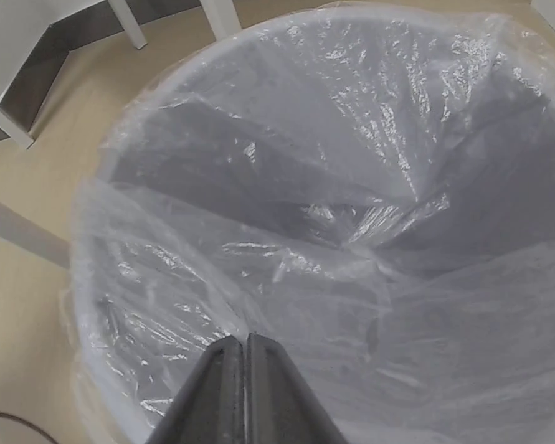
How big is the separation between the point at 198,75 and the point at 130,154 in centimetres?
5.7

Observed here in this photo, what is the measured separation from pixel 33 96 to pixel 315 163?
0.73 meters

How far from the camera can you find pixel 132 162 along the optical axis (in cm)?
15.0

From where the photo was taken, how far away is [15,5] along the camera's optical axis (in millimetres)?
487

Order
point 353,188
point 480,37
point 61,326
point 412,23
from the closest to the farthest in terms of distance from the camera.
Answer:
1. point 480,37
2. point 412,23
3. point 353,188
4. point 61,326

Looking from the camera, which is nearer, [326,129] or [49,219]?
[326,129]

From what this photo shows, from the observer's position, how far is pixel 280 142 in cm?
19.1

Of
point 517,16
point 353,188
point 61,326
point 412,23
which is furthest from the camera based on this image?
point 517,16

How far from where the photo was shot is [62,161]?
1.650ft

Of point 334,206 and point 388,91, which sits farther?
point 334,206

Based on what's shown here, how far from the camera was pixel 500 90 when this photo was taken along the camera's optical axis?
4.82 inches

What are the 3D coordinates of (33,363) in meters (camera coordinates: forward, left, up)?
(0.356, 0.324, -0.207)

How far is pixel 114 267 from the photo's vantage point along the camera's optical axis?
0.13m

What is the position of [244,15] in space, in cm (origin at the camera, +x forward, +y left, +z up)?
(57.9, 6.0, 42.1)

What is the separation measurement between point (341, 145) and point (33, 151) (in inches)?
25.16

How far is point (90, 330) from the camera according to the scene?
0.11 metres

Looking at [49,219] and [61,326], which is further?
[49,219]

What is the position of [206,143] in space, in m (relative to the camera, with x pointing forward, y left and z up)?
(0.175, 0.040, 0.044)

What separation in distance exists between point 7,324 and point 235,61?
0.51 metres

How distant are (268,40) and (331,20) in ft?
0.12

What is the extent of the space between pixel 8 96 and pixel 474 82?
78.0 cm

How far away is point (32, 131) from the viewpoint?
1.856 feet

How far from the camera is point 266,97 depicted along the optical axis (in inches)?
6.92
